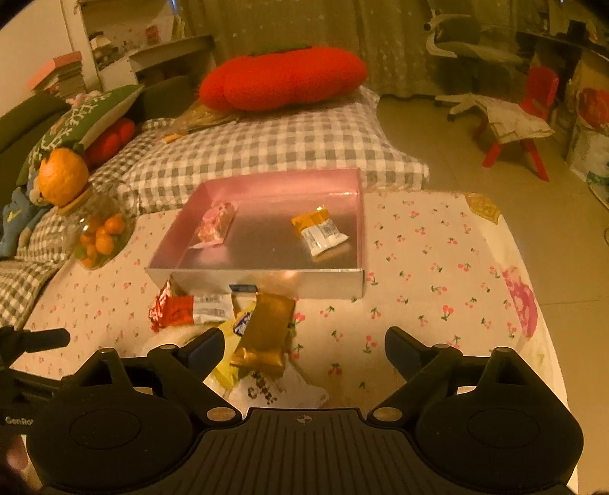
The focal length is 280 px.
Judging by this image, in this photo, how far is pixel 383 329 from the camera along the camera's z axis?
0.263m

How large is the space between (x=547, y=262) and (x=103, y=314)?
1080 millimetres

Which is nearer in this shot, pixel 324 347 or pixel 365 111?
pixel 324 347

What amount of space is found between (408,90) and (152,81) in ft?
5.727

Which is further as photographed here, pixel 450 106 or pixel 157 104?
pixel 450 106

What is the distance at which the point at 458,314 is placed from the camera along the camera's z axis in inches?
10.11

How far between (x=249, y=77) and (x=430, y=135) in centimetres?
115.8

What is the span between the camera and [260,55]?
0.474m

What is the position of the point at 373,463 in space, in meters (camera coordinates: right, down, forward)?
(0.013, 0.037, 0.042)

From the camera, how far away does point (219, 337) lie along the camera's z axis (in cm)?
11.9

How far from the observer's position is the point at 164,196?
0.468 meters

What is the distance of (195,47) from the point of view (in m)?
1.405

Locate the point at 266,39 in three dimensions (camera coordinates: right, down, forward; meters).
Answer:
(-0.269, -1.544, 1.506)

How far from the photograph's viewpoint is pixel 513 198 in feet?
2.790

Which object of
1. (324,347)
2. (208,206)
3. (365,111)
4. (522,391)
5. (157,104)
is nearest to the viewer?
(522,391)

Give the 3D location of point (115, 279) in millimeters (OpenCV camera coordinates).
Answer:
(-304, 26, 383)

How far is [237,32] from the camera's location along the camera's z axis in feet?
4.825

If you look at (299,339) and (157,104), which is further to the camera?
(157,104)

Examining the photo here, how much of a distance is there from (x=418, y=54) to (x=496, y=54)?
0.638 meters

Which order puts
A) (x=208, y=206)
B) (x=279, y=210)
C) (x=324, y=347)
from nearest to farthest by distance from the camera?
(x=324, y=347) < (x=279, y=210) < (x=208, y=206)

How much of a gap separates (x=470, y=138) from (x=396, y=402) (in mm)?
1574

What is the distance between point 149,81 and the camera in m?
1.301

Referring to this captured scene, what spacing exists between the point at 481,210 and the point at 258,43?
1958mm
